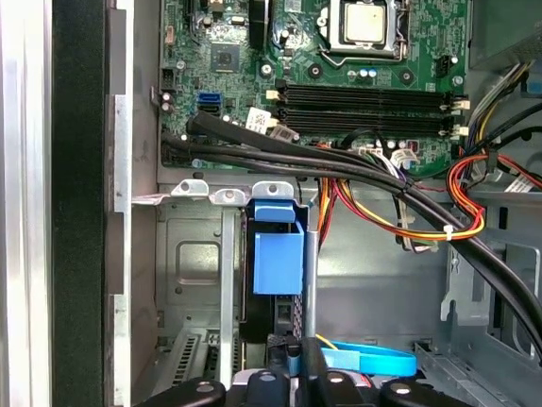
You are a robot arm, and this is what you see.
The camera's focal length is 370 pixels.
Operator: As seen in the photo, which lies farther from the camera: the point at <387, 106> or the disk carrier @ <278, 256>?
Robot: point at <387, 106>
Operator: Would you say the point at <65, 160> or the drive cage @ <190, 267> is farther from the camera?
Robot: drive cage @ <190, 267>
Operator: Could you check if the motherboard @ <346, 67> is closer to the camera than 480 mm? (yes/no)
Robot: yes
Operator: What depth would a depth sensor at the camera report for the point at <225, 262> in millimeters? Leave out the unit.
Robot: 161
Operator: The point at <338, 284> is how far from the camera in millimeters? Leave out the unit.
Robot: 322
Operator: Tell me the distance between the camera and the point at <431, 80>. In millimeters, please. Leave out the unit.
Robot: 305
